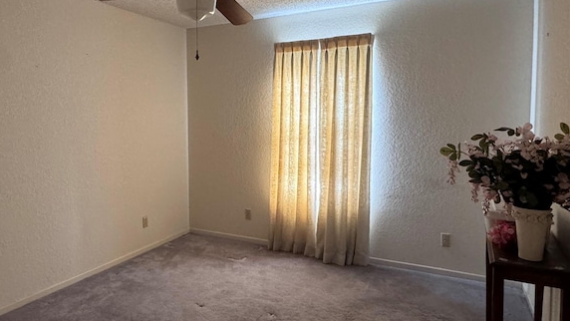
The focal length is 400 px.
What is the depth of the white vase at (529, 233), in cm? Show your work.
Edges: (532, 209), (532, 262)
True span ≈ 24.0 cm
Span in the image = 262 - 209 = 53 px
Depth = focal length · true span / span in the image = 400 · 24.0 / 53 = 181.1 cm
